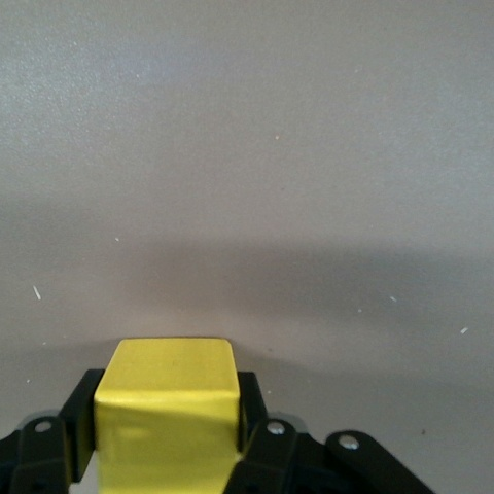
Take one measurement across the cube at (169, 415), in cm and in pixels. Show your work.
True size ~ 4.8 cm
Edges: (95, 415), (239, 415)
Size in pixels = 239 - 95 = 144 px
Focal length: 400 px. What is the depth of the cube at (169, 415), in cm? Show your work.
Distance = focal length * true size / size in pixels = 400 * 4.8 / 144 = 13.3 cm
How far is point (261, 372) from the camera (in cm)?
18.2
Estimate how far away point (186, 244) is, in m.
0.172
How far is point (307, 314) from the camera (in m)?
0.177
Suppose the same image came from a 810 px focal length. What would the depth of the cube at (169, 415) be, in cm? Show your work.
Distance = focal length * true size / size in pixels = 810 * 4.8 / 144 = 27.0 cm
